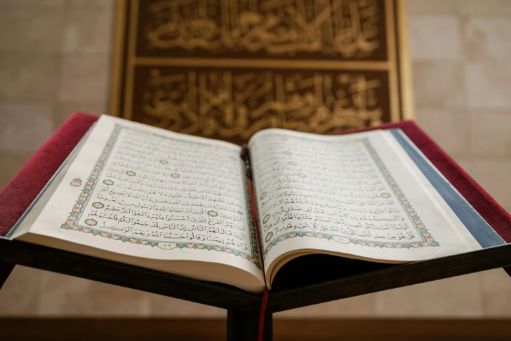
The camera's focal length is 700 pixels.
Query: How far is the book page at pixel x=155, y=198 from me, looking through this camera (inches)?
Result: 28.1 inches.
